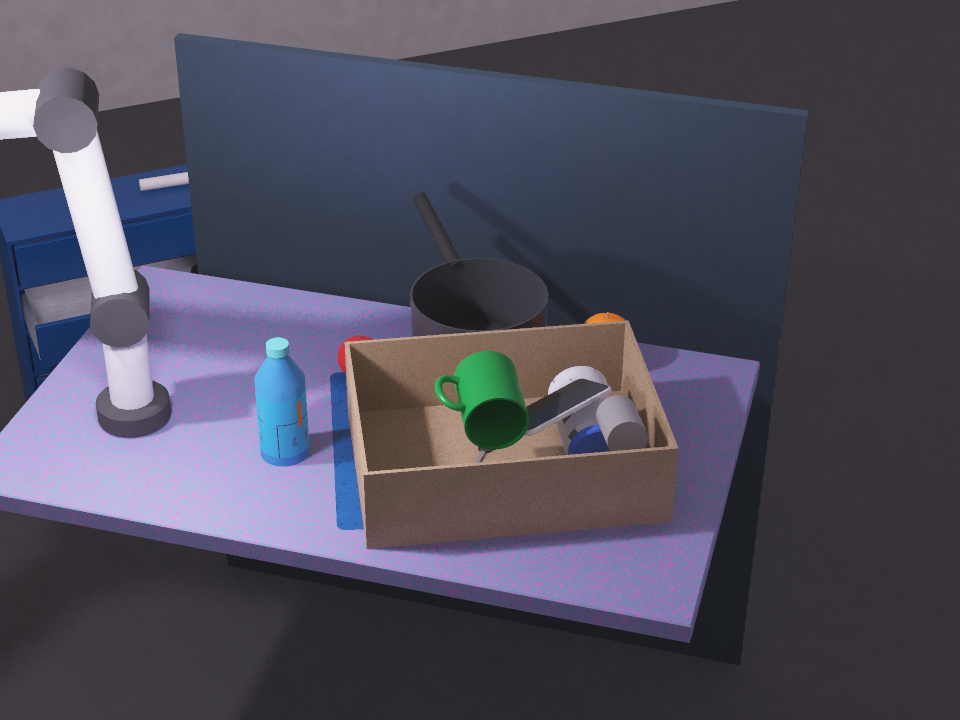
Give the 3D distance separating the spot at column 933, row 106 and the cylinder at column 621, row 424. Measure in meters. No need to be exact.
3.3 m
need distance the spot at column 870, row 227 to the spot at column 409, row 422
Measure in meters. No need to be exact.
2.4 m
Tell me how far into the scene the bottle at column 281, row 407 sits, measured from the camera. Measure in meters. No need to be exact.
2.3 m
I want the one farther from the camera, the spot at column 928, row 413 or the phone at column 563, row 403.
the spot at column 928, row 413
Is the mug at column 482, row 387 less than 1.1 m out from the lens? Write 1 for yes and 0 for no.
0
